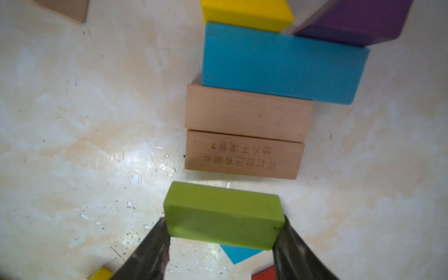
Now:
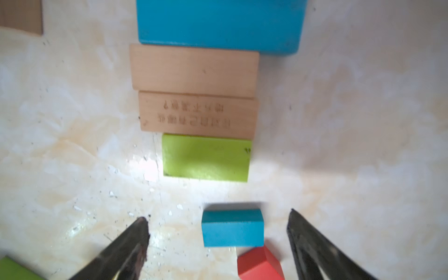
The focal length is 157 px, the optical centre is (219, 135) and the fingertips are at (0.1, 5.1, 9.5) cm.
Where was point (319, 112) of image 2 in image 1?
[355, 144]
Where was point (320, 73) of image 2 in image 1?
[362, 109]
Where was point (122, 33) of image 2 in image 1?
[178, 37]
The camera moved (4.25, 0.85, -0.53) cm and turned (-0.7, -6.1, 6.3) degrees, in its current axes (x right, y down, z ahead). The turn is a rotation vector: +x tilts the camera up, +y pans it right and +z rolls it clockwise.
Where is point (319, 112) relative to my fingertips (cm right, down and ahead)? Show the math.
In image 1: (355, 144)
Lens distortion: small
Corrected for the turn = (355, 144) rotated by (0.7, 6.1, -6.3) degrees = (387, 125)
Disparity in x = 387 - 319 = 68 px
Pixels from centre = 387 - 219 = 168 px
Depth = (focal length · move right - pixels from centre · move ahead) / disparity = (157 · 4.25 - 168 · (-0.53)) / 68 = (667.25 - (-89.04)) / 68 = 756.29 / 68 = 11.1 cm
Right of the camera = (x - centre x) · depth / focal length = (319 - 219) · 11.1 / 157 = 7.1 cm
Down from the camera = (y - centre y) · depth / focal length = (112 - 135) · 11.1 / 157 = -1.6 cm
Offset = (right, down, depth) - fingertips = (7.1, -1.6, 11.1) - (0.1, 5.1, 9.5) = (7.0, -6.7, 1.6) cm
Is that point where the fingertips would close? no
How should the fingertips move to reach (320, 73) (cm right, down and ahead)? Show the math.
In image 1: (362, 109)
Lens distortion: small
Corrected for the turn = (362, 109) rotated by (0.7, 6.1, -6.3) degrees = (392, 86)
Disparity in x = 392 - 320 = 72 px
Pixels from centre = 392 - 219 = 173 px
Depth = (focal length · move right - pixels from centre · move ahead) / disparity = (157 · 4.25 - 173 · (-0.53)) / 72 = (667.25 - (-91.69)) / 72 = 758.94 / 72 = 10.5 cm
Right of the camera ≈ 6.8 cm
Down from the camera ≈ -3.9 cm
Offset = (right, down, depth) - fingertips = (6.8, -3.9, 10.5) - (0.1, 5.1, 9.5) = (6.7, -9.0, 1.0) cm
Is that point where the fingertips would close? no
